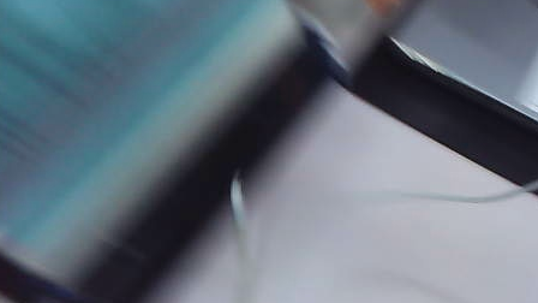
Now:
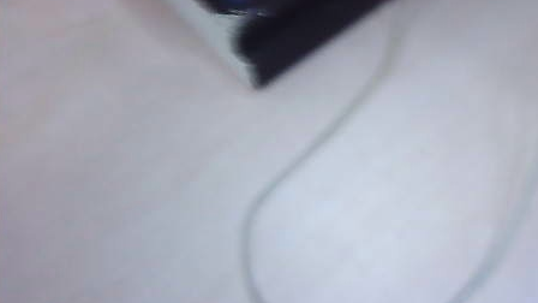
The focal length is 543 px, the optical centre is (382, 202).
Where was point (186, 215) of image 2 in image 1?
out of view
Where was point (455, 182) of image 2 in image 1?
out of view
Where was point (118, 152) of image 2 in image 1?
out of view
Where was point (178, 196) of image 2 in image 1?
out of view
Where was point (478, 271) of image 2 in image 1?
out of view
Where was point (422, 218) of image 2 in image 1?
out of view
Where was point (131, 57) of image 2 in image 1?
out of view
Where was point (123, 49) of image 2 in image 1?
out of view
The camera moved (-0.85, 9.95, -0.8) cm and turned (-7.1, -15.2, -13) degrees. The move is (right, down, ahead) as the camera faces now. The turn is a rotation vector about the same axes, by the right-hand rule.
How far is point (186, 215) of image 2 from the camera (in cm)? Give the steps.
Match in image 1: out of view, so can't triangulate
Estimated depth ≈ 33.9 cm
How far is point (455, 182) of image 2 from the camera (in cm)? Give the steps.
Match in image 1: out of view, so can't triangulate
Estimated depth ≈ 36.2 cm
